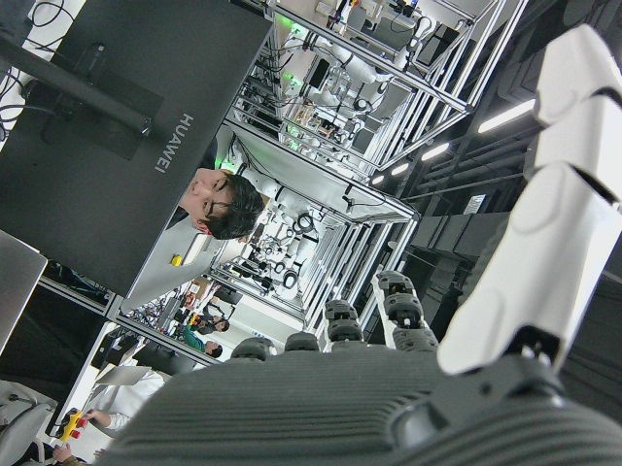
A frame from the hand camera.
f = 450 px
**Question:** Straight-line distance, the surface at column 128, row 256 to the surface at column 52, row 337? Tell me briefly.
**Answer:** It's about 201 centimetres.

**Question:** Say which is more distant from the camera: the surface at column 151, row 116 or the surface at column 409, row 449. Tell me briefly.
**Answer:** That would be the surface at column 151, row 116.

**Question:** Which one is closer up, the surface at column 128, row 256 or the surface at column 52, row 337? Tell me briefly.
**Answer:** The closer one is the surface at column 128, row 256.

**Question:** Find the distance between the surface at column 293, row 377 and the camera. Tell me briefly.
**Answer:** I'd estimate 10 centimetres.

